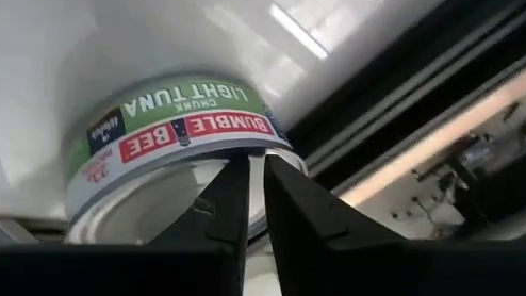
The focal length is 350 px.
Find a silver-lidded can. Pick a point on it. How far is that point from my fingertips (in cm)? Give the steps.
Where the fingertips would meet: at (263, 176), depth ≈ 10.9 cm
Silver-lidded can: at (149, 147), depth ≈ 10.7 cm
Ahead = object depth - fingertip depth = 10.7 - 10.9 = -0.2 cm
Right of the fingertips ≈ -3.5 cm
Down from the fingertips ≈ -0.9 cm
Total distance = √(ahead² + right² + down²) = √((-0.2)² + (-3.5)² + (-0.9)²) = 3.6 cm
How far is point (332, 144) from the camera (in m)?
0.167
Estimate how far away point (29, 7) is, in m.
0.093
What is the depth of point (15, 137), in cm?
12.7
